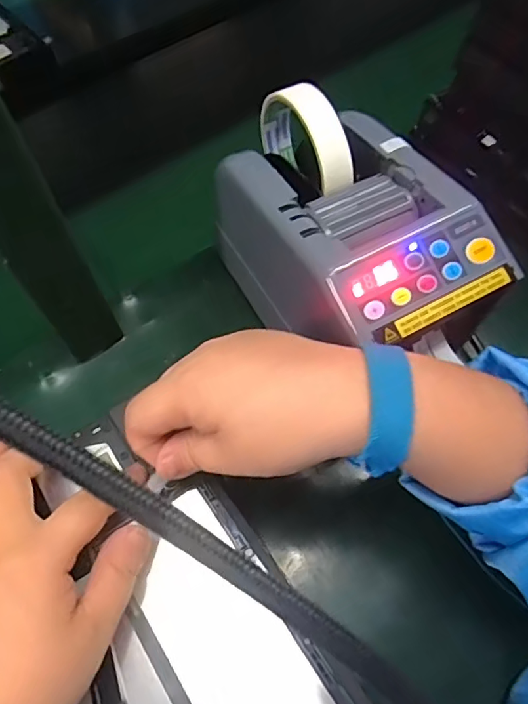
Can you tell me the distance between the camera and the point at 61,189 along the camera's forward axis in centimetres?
60.7

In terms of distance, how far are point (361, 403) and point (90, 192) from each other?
20.63 inches

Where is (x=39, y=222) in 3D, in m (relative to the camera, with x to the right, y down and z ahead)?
(-0.126, -0.072, 0.283)

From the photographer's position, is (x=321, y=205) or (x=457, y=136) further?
(x=457, y=136)

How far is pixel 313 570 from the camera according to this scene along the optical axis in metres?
0.317

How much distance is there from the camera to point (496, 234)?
0.280 metres

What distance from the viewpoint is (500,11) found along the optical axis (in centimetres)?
37.1

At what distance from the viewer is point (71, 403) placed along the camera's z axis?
1.224ft

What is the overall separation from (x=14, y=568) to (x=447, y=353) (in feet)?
0.794

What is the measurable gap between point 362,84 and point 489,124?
0.131 meters

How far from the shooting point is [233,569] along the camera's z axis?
24.9cm

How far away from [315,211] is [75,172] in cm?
42.6

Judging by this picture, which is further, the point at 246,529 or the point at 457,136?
the point at 457,136

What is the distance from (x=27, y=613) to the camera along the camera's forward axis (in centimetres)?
19.0

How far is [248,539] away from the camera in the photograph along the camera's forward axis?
0.839ft

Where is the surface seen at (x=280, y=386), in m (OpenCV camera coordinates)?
(0.007, 0.015, 0.212)

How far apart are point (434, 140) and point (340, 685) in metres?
0.436

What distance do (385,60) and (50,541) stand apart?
1.553 ft

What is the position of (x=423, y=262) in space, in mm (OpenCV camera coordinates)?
(85, -48, 270)

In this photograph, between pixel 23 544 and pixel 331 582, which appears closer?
pixel 23 544

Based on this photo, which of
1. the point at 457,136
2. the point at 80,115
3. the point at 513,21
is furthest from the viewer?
the point at 80,115

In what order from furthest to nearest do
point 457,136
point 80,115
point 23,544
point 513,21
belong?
1. point 80,115
2. point 457,136
3. point 513,21
4. point 23,544

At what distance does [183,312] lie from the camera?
16.28 inches
